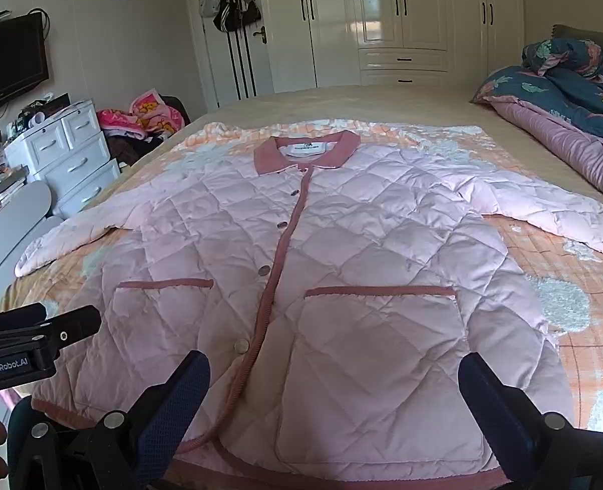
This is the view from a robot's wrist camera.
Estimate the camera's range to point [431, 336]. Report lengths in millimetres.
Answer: 226 mm
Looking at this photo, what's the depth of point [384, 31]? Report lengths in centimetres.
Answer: 216.0 cm
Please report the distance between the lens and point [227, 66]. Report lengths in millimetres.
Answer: 3056 mm
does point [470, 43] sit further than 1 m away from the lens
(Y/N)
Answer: Y
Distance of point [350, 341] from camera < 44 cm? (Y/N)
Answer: Y
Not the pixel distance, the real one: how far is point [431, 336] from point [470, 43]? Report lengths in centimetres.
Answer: 296.4 cm
